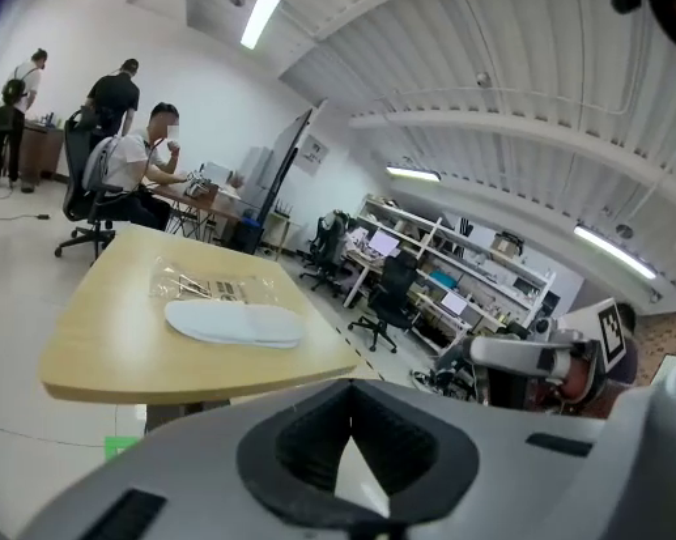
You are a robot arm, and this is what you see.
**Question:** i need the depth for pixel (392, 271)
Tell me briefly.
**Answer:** The distance from the camera to pixel (392, 271) is 241.4 cm.

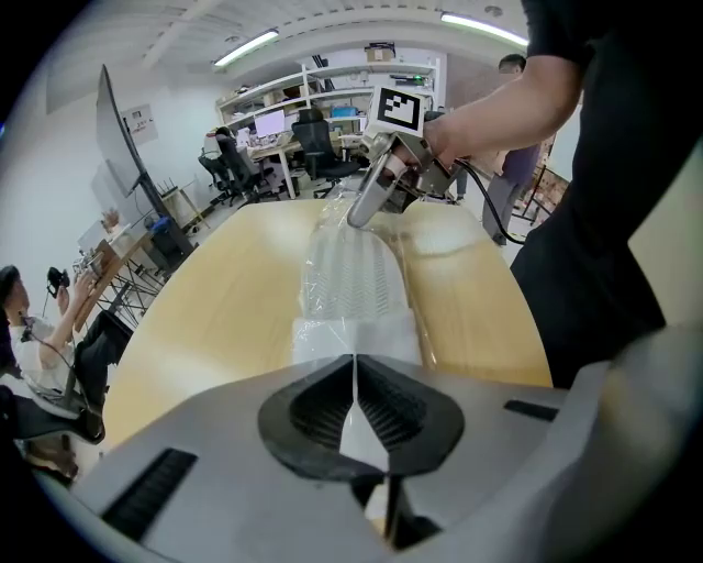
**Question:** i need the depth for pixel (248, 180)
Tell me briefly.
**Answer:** The distance from the camera to pixel (248, 180) is 176.7 cm.

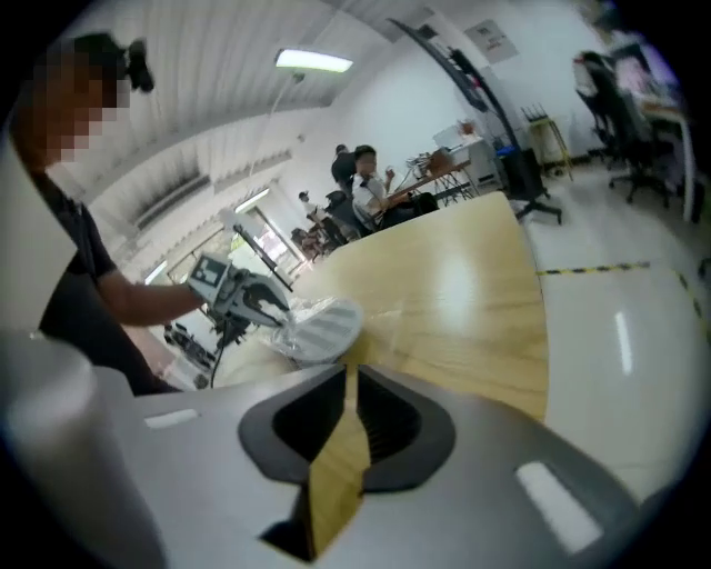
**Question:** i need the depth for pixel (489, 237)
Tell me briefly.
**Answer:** The distance from the camera to pixel (489, 237) is 20.1 cm.

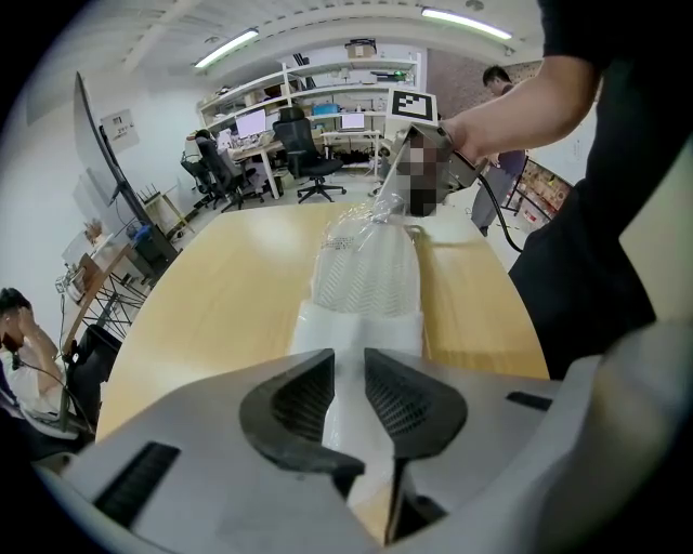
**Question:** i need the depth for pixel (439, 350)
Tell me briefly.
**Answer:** The distance from the camera to pixel (439, 350) is 13.5 cm.

